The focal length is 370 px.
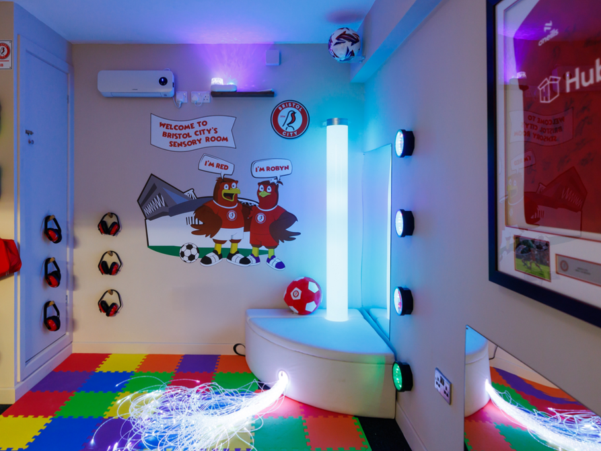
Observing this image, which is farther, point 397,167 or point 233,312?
point 233,312

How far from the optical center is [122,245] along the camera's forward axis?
3.09m

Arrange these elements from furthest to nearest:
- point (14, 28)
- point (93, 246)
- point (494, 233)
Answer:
point (93, 246) > point (14, 28) > point (494, 233)

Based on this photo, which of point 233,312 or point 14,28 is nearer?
point 14,28

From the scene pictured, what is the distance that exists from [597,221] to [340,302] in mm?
1987

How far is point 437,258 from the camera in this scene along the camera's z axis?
1829 mm

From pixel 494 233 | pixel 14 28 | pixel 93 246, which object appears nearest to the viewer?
pixel 494 233

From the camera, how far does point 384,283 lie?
2.64 m

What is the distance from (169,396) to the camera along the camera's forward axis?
7.94 feet

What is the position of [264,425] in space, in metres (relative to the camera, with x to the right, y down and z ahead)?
(-0.23, 1.20, 2.21)

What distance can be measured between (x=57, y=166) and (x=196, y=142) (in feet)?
3.63

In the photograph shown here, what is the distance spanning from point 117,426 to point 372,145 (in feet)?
8.30

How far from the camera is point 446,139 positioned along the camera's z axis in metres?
1.72

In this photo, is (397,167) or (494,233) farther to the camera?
(397,167)

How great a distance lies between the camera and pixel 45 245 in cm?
269

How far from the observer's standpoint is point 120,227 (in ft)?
10.1

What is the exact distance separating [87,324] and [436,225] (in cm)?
291

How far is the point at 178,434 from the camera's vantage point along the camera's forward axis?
81.4 inches

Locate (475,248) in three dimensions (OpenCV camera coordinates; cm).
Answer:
(66, 9, 149)

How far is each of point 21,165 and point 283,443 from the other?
244 cm

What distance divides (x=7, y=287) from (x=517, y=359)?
2846 millimetres

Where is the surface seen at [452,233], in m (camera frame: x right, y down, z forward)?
(0.64, 0.04, 1.67)

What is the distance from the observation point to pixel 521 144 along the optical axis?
120 centimetres
